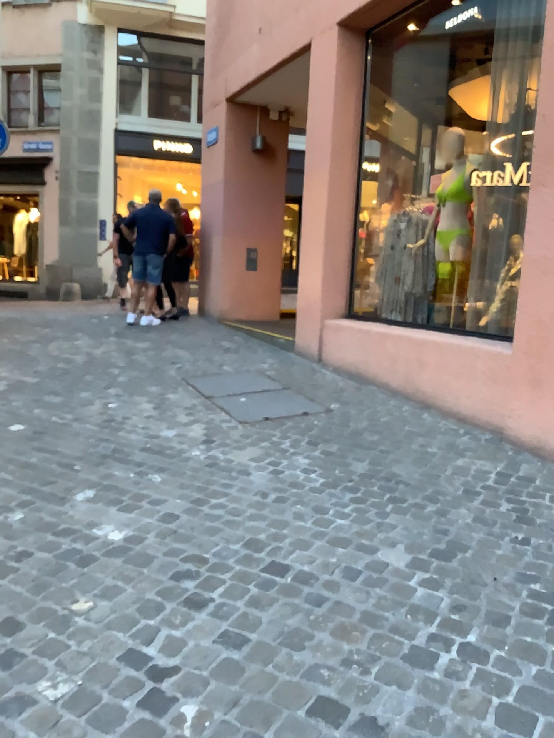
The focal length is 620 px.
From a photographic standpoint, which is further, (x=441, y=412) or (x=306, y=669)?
(x=441, y=412)

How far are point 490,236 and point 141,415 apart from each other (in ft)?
9.47

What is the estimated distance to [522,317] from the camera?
3.60 meters

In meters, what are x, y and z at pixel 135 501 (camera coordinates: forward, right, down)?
(2.85, -0.64, 0.65)

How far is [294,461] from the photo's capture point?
134 inches

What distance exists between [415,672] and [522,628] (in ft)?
1.38

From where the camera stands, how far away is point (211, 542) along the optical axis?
247 cm

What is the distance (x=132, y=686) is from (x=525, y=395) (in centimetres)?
270

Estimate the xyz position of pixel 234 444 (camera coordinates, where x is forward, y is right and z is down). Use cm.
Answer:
(368, -25, 49)

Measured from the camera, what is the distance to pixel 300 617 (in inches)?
77.7

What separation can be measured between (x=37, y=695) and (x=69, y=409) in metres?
2.86

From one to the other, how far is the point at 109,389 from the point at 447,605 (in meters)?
3.47

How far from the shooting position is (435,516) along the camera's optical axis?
8.91ft

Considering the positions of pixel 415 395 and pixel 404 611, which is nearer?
pixel 404 611

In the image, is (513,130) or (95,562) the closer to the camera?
(95,562)

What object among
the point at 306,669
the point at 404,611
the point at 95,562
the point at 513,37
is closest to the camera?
the point at 306,669

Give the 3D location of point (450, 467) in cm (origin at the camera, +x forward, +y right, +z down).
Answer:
(330, 93, 56)

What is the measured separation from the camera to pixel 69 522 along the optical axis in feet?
8.71

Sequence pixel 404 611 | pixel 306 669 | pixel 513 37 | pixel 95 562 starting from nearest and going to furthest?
pixel 306 669 < pixel 404 611 < pixel 95 562 < pixel 513 37

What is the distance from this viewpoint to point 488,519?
2.68 meters

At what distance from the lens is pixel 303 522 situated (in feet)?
8.71

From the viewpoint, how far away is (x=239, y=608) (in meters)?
2.02

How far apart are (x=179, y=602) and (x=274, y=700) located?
0.54 metres
